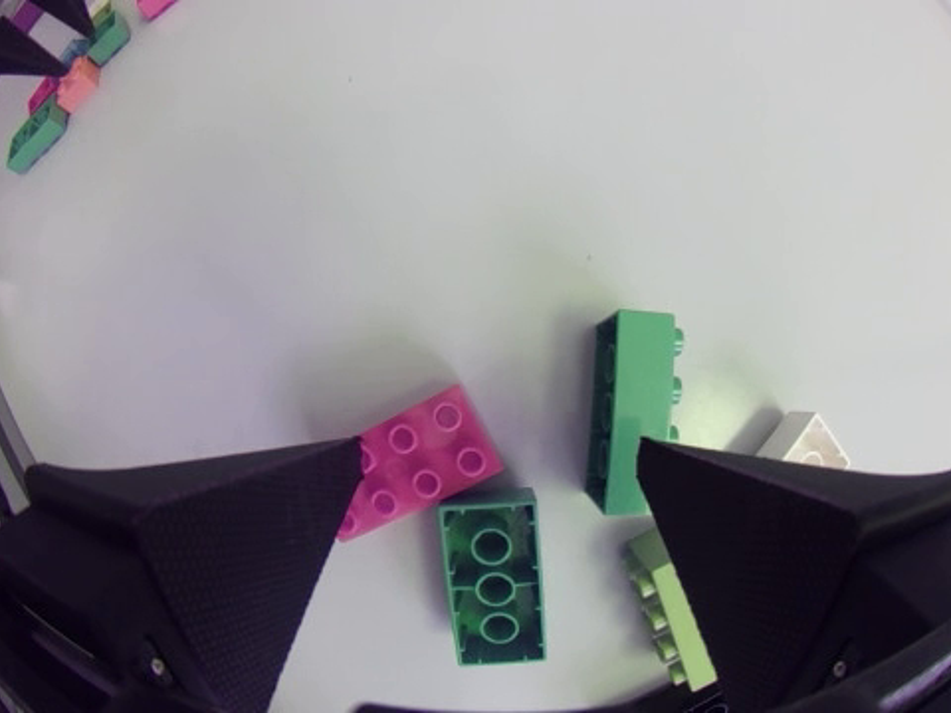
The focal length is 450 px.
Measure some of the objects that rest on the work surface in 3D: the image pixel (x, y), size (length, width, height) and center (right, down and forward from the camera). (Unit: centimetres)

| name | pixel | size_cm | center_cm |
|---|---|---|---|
| green toy brick | [492, 561] | [6.7, 3.2, 2.5] | [0.5, 7.7, 14.4] |

